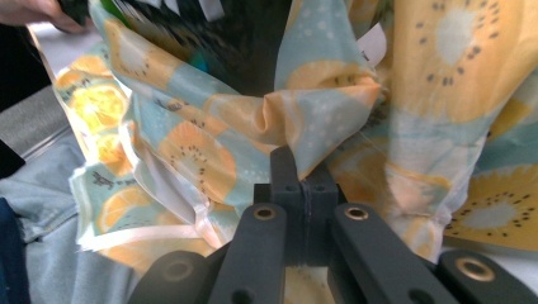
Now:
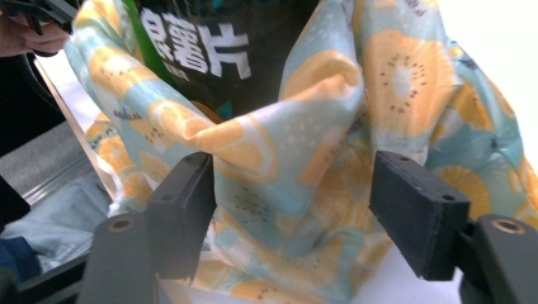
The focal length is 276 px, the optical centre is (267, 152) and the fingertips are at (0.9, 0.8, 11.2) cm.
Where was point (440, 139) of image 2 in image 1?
[520, 126]
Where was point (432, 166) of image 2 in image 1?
[496, 164]
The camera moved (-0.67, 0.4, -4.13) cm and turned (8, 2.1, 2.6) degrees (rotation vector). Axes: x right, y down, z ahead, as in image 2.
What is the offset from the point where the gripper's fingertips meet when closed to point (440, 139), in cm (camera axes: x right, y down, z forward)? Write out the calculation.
Same point in image 1: (520, 126)
Lens distortion: small
Corrected for the turn = (520, 126) rotated by (-8, -2.1, -2.6) degrees = (500, 154)
Shift in x = 500 - 440 = 60 px
Pixels from centre = 500 - 267 = 233 px
Depth = (focal length * move right - pixels from centre * move ahead) / shift = (276 * (-0.67) - 233 * (-4.13)) / 60 = (-184.92 - (-962.29)) / 60 = 777.37 / 60 = 13.0 cm
Right of the camera = (x - centre x) * depth / focal length = (440 - 267) * 13.0 / 276 = 8.1 cm
Down from the camera = (y - centre y) * depth / focal length = (139 - 152) * 13.0 / 276 = -0.6 cm
Offset = (right, down, depth) - fingertips = (8.1, -0.6, 13.0) - (0.9, 0.8, 11.2) = (7.2, -1.4, 1.8) cm
Between the fingers? no
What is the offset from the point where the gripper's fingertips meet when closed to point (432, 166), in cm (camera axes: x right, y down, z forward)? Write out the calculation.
Same point in image 1: (496, 164)
Lens distortion: small
Corrected for the turn = (496, 164) rotated by (-8, -2.1, -2.6) degrees = (483, 192)
Shift in x = 483 - 432 = 51 px
Pixels from centre = 483 - 267 = 216 px
Depth = (focal length * move right - pixels from centre * move ahead) / shift = (276 * (-0.67) - 216 * (-4.13)) / 51 = (-184.92 - (-892.08)) / 51 = 707.16 / 51 = 13.9 cm
Right of the camera = (x - centre x) * depth / focal length = (432 - 267) * 13.9 / 276 = 8.3 cm
Down from the camera = (y - centre y) * depth / focal length = (166 - 152) * 13.9 / 276 = 0.7 cm
Offset = (right, down, depth) - fingertips = (8.3, 0.7, 13.9) - (0.9, 0.8, 11.2) = (7.4, -0.1, 2.7) cm
Between the fingers? no
